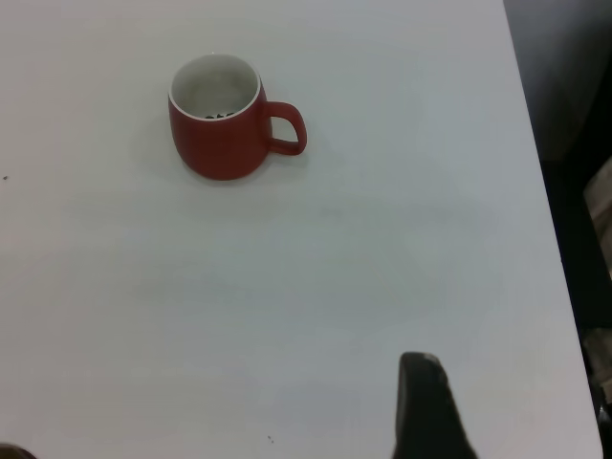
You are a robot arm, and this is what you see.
1. distance camera the spot at pixel 369,297
(Unit: millimetres) Reply in plain English.
Looks like 504mm.
2. distance camera the spot at pixel 495,339
(Unit: millimetres) Reply in plain English.
Looks like 485mm.
3. distance camera the spot at pixel 43,442
(Unit: millimetres) Reply in plain English.
Looks like 441mm.
4. distance camera the spot at pixel 608,368
(Unit: millimetres) Reply in plain English.
Looks like 771mm.
5. distance camera the spot at pixel 139,405
(Unit: millimetres) Reply in plain English.
Looks like 455mm.
6. distance camera the spot at pixel 202,191
(Unit: millimetres) Reply in plain English.
Looks like 557mm.
7. What's the straight distance from the spot at pixel 369,297 over to the spot at pixel 495,339 (millimetres)? Reply in plain English.
Looks like 109mm.
